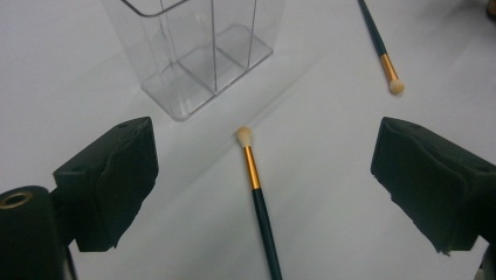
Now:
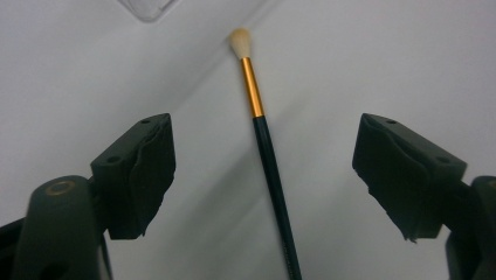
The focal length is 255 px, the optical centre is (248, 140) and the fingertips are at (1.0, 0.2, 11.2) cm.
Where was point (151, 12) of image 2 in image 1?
[183, 114]
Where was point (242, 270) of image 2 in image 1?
out of view
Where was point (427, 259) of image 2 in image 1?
out of view
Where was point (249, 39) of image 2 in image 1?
[250, 134]
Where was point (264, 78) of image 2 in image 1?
[261, 161]
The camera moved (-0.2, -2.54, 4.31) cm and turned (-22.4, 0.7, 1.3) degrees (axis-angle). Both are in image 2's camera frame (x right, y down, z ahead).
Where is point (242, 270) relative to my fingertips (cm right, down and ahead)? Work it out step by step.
Match in image 1: out of view, so can't triangulate
Depth by eye ≈ 14.0 cm
Right of the camera = (x − centre x) × depth / focal length = (242 − 248) × 14.0 / 255 = -0.3 cm
Down from the camera = (y − centre y) × depth / focal length = (270 − 140) × 14.0 / 255 = 7.1 cm
Offset = (right, down, depth) − fingertips = (-0.3, 7.1, 14.0) − (1.0, 0.2, 11.2) = (-1.3, 6.9, 2.8) cm
Between the fingers? no
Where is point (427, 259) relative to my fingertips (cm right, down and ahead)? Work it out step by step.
Match in image 1: out of view, so can't triangulate
Depth by eye ≈ 14.9 cm
Right of the camera ≈ 10.6 cm
Down from the camera ≈ 7.1 cm
Offset = (right, down, depth) − fingertips = (10.6, 7.1, 14.9) − (1.0, 0.2, 11.2) = (9.6, 6.9, 3.7) cm
Between the fingers? no
